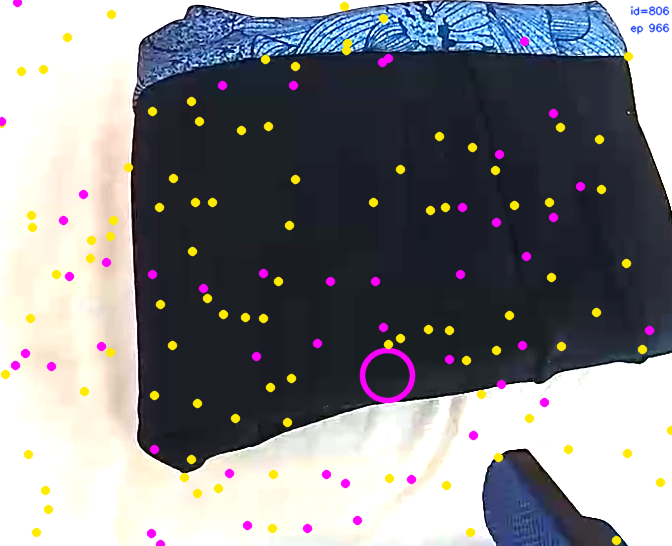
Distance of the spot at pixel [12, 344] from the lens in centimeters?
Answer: 31.9 cm
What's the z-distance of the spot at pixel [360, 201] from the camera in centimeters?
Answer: 26.7 cm
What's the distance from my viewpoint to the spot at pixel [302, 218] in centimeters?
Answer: 26.3 cm
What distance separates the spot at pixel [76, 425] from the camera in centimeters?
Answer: 32.1 cm
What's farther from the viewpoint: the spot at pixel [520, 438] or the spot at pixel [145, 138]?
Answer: the spot at pixel [520, 438]
